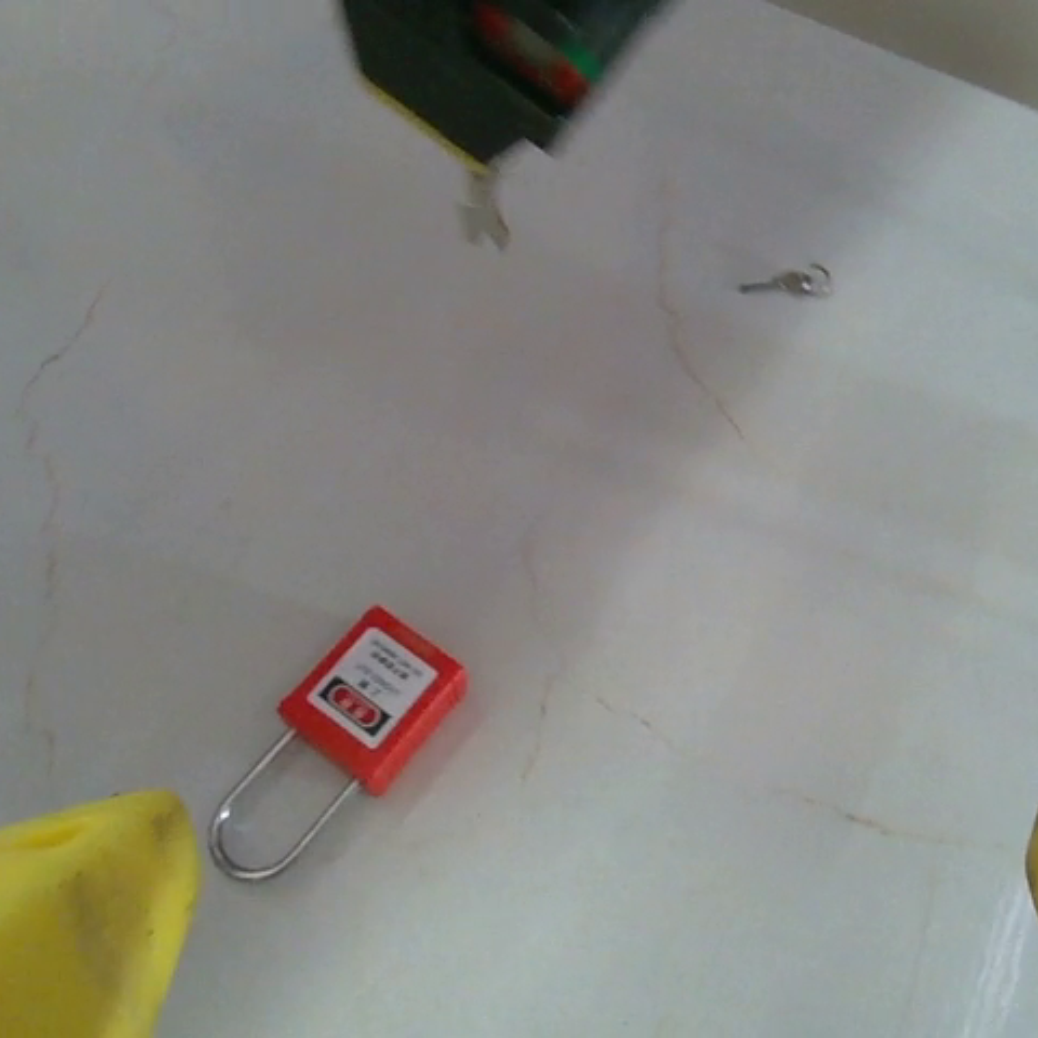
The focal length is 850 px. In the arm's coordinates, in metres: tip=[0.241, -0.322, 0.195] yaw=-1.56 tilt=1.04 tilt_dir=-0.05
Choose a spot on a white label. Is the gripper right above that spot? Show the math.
White label: at (381, 680)
Spot straight below the gripper: (550, 984)
Error right in the picture ≈ -0.055 m
Error up in the picture ≈ 0.081 m
Picture right, in the arm's axes = (cos(yaw), sin(yaw)) = (cos(-1.56), sin(-1.56)) = (0.011, -1.000)
Picture up, in the arm's axes = (-sin(yaw), cos(yaw)) = (1.000, 0.011)
Move = error right × picture right + error up × picture up = -0.055 × (0.011, -1.000) + 0.081 × (1.000, 0.011) = (0.080, 0.056) m
Goal = tip + move = (0.241, -0.322) + (0.080, 0.056) = (0.321, -0.266) m
Length of the move = √(0.080² + 0.056²) = 0.098 m
Lined up (within 0.02 m)? 0.098 ≥ 0.02, so no
